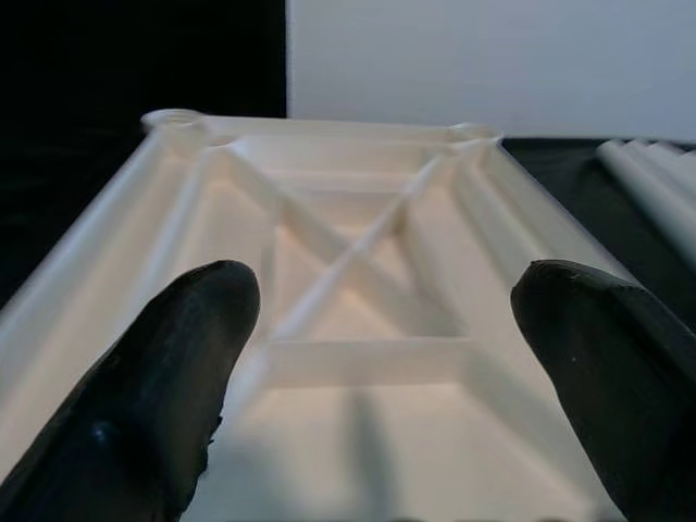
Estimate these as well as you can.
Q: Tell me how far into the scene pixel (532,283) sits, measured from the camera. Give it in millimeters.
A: 93 millimetres
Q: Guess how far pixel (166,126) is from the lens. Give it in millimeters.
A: 441 millimetres
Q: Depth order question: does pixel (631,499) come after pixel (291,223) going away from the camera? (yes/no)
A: no
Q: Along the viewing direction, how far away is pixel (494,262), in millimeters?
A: 325 millimetres
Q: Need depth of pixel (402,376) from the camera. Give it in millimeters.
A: 225 millimetres
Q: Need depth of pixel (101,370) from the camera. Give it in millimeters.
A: 60 millimetres
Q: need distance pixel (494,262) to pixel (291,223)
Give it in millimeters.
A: 154 millimetres
